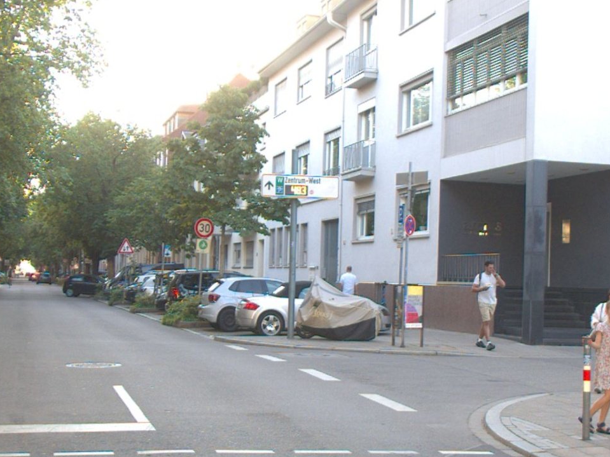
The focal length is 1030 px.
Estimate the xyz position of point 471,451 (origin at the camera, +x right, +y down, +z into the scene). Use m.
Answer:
(1.50, 1.92, 9.22)

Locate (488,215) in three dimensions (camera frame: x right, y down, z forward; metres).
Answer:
(5.18, -0.36, 29.17)

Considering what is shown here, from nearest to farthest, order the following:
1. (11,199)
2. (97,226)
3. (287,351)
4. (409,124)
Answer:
(287,351), (409,124), (11,199), (97,226)

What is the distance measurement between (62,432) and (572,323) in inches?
734

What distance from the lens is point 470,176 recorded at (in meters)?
27.9

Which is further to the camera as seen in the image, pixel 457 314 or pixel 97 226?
pixel 97 226

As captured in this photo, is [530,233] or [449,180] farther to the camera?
[449,180]

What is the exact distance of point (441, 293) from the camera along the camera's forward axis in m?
28.4

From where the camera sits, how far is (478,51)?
27.3 m

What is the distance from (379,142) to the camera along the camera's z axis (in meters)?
34.0

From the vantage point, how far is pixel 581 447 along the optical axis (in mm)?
9397

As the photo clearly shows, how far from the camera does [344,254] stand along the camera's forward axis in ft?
121

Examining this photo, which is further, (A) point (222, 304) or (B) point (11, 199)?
(B) point (11, 199)

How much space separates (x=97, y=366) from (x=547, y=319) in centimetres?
1373

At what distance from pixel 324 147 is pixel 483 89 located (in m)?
13.7

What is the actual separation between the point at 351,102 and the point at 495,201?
9.22 metres

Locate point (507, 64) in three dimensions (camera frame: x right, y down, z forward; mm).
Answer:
(5008, -3877, 25798)

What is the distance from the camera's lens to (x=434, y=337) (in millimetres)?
24488

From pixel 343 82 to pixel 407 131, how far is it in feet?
22.1

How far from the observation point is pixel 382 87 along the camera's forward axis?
111ft

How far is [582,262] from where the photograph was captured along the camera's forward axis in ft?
86.0

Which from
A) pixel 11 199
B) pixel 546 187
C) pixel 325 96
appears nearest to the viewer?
pixel 546 187

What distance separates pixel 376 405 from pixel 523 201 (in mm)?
18439
